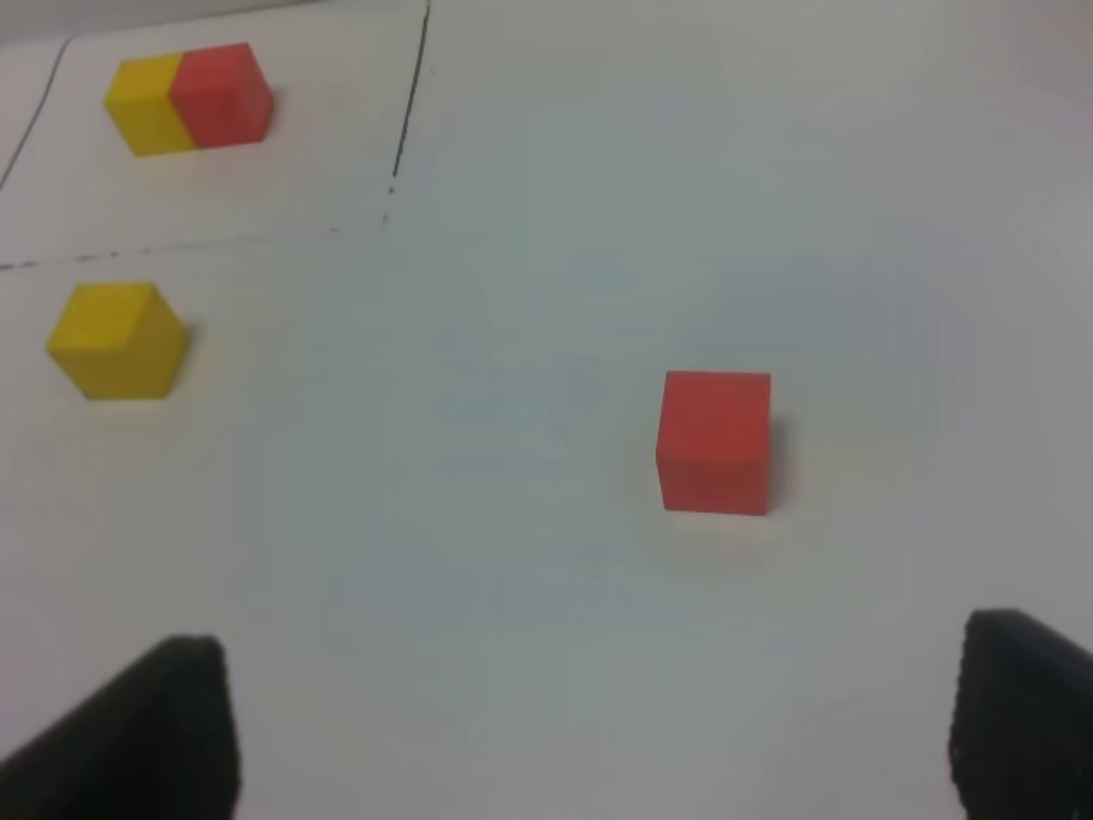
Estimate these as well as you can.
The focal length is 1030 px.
1. Find the real distance, not the image one, between the red cube at pixel x=714, y=441 and the yellow cube at pixel x=116, y=339. (in m) No need to be exact.
The segment joining the red cube at pixel x=714, y=441 and the yellow cube at pixel x=116, y=339 has a length of 0.27 metres.
2. I'm trying to tell which is farther from the camera, the red cube at pixel x=714, y=441 or the yellow cube at pixel x=116, y=339.
For the red cube at pixel x=714, y=441 versus the yellow cube at pixel x=116, y=339, the deeper object is the yellow cube.
3. Do you know how wide the red cube at pixel x=714, y=441 is? (in m) No need to be exact.
The red cube at pixel x=714, y=441 measures 0.04 metres across.
